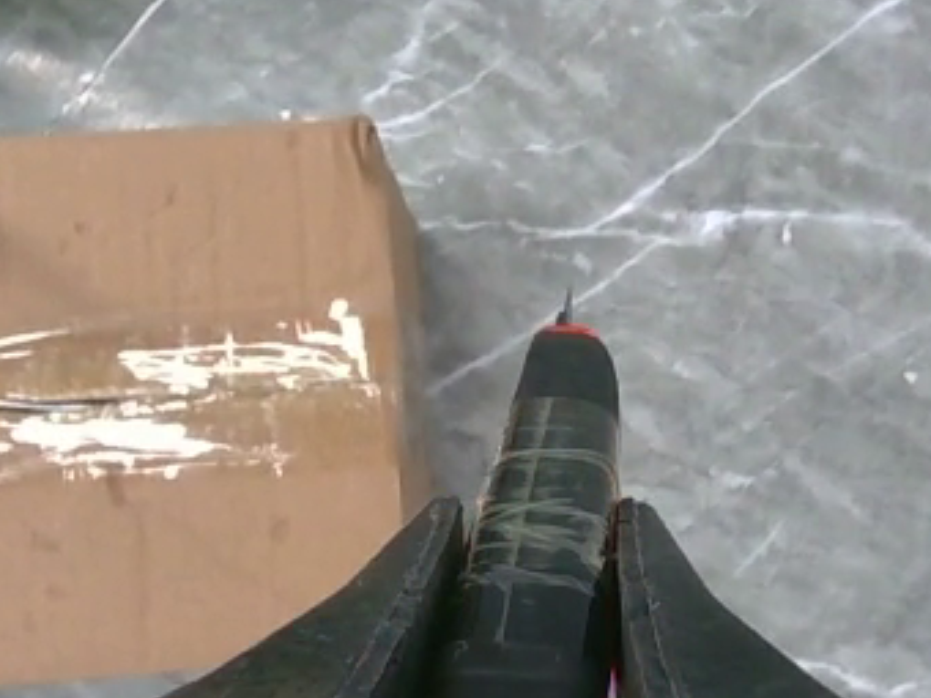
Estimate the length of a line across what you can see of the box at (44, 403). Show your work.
Physical size ≈ 15.8 cm
Edges: (31, 139), (58, 678)
Size in pixels = √((58 − 31)² + (678 − 139)²) = 540 px
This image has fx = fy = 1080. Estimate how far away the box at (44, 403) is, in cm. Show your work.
Depth = focal length × physical size ÷ size in pixels = 1080 × 15.8 ÷ 540 = 31.6 cm
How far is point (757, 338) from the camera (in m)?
0.436
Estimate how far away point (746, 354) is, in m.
0.435
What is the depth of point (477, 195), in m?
0.433
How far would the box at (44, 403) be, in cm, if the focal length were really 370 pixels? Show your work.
Depth = focal length × physical size ÷ size in pixels = 370 × 15.8 ÷ 540 = 10.8 cm
